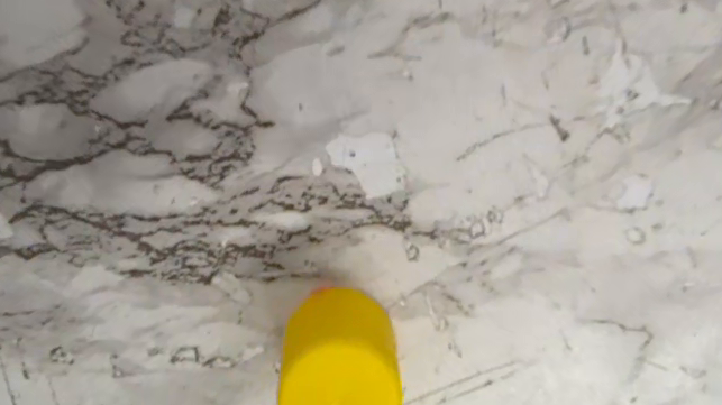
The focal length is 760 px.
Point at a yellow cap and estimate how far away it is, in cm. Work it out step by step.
Position in the image: (343, 396)
Opposite edges: (281, 375), (400, 375)
Size in pixels = 400 − 281 = 119 px
True size ≈ 2.4 cm
Depth = focal length × true size / size in pixels = 760 × 2.4 / 119 = 15.3 cm
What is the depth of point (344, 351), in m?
0.15
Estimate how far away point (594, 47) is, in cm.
16.8
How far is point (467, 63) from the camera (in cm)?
16.9
